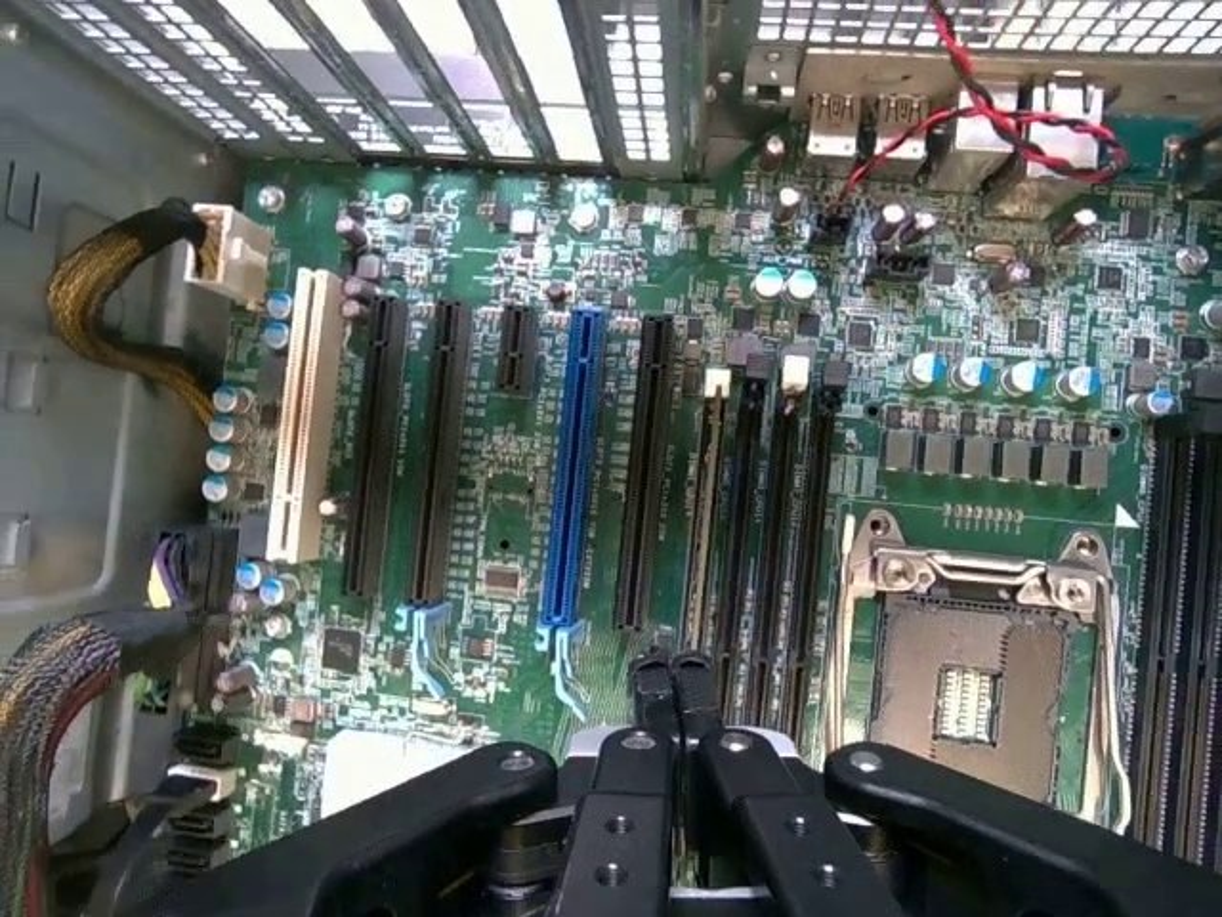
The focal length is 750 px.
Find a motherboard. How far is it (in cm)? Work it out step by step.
Location: (548, 428)
Edge pixels: (208, 496), (1152, 473)
Apparent size = sqrt((1152 - 208)**2 + (496 - 473)**2) = 944 px
Actual size ~ 27.2 cm
Distance = focal length * actual size / apparent size = 750 * 27.2 / 944 = 21.6 cm
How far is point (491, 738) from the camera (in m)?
0.223
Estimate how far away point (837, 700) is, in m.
0.211
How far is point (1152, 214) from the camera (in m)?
0.208
